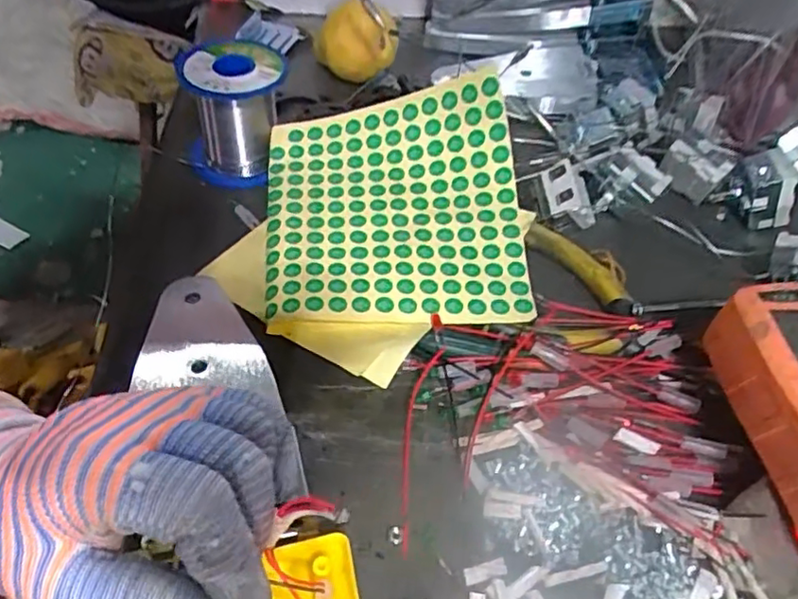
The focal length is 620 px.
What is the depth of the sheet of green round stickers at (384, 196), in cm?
35.0
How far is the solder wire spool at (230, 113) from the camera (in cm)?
40.3
